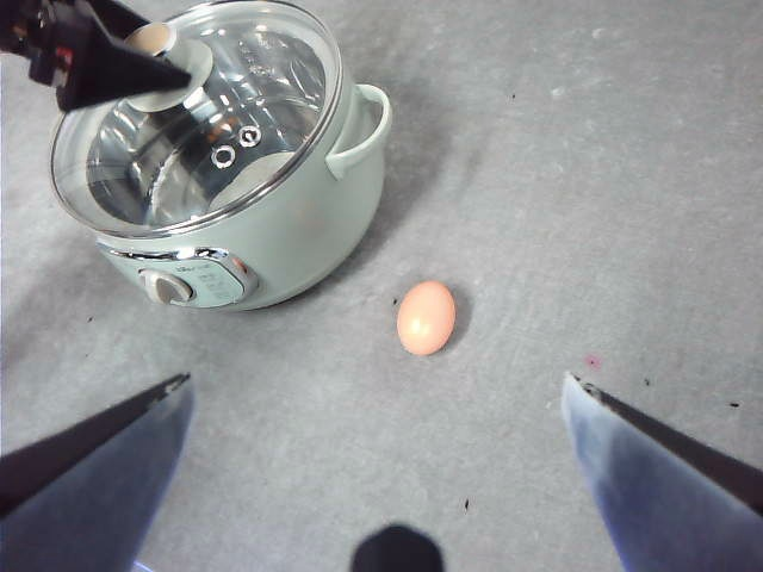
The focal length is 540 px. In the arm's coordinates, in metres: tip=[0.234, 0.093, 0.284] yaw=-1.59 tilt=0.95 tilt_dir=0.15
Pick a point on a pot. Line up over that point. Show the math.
Pot: pixel (227, 190)
Where the gripper would land: (480, 548)
Offset right in the picture ≈ -0.212 m
Offset up in the picture ≈ 0.307 m
Picture right, in the arm's axes = (cos(yaw), sin(yaw)) = (cos(-1.59), sin(-1.59)) = (-0.019, -1.000)
Picture up, in the arm's axes = (-sin(yaw), cos(yaw)) = (1.000, -0.019)
Move = offset right × picture right + offset up × picture up = -0.212 × (-0.019, -1.000) + 0.307 × (1.000, -0.019) = (0.311, 0.206) m
New position = tip + move = (0.234, 0.093) + (0.311, 0.206) = (0.545, 0.299) m
Distance to move = √(0.311² + 0.206²) = 0.373 m
Lined up before moving (within 0.02 m)? 0.373 ≥ 0.02, so no
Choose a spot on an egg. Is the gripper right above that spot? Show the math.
Egg: pixel (427, 309)
Where the gripper would land: (480, 548)
Offset right in the picture ≈ -0.023 m
Offset up in the picture ≈ 0.153 m
Picture right, in the arm's axes = (cos(yaw), sin(yaw)) = (cos(-1.59), sin(-1.59)) = (-0.019, -1.000)
Picture up, in the arm's axes = (-sin(yaw), cos(yaw)) = (1.000, -0.019)
Move = offset right × picture right + offset up × picture up = -0.023 × (-0.019, -1.000) + 0.153 × (1.000, -0.019) = (0.153, 0.020) m
New position = tip + move = (0.234, 0.093) + (0.153, 0.020) = (0.387, 0.113) m
Distance to move = √(0.153² + 0.020²) = 0.154 m
Lined up (within 0.02 m)? 0.154 ≥ 0.02, so no
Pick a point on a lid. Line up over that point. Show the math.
Lid: pixel (155, 163)
Where the gripper would land: (480, 548)
Offset right in the picture ≈ -0.257 m
Offset up in the picture ≈ 0.305 m
Picture right, in the arm's axes = (cos(yaw), sin(yaw)) = (cos(-1.59), sin(-1.59)) = (-0.019, -1.000)
Picture up, in the arm's axes = (-sin(yaw), cos(yaw)) = (1.000, -0.019)
Move = offset right × picture right + offset up × picture up = -0.257 × (-0.019, -1.000) + 0.305 × (1.000, -0.019) = (0.310, 0.251) m
New position = tip + move = (0.234, 0.093) + (0.310, 0.251) = (0.544, 0.344) m
Distance to move = √(0.310² + 0.251²) = 0.399 m
Lined up before moving (within 0.02 m)? 0.399 ≥ 0.02, so no
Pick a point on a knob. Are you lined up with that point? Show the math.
Knob: pixel (165, 288)
Where the gripper would land: (480, 548)
Offset right in the picture ≈ -0.212 m
Offset up in the picture ≈ 0.168 m
Picture right, in the arm's axes = (cos(yaw), sin(yaw)) = (cos(-1.59), sin(-1.59)) = (-0.019, -1.000)
Picture up, in the arm's axes = (-sin(yaw), cos(yaw)) = (1.000, -0.019)
Move = offset right × picture right + offset up × picture up = -0.212 × (-0.019, -1.000) + 0.168 × (1.000, -0.019) = (0.172, 0.209) m
New position = tip + move = (0.234, 0.093) + (0.172, 0.209) = (0.406, 0.302) m
Distance to move = √(0.172² + 0.209²) = 0.271 m
Lined up (within 0.02 m)? 0.271 ≥ 0.02, so no
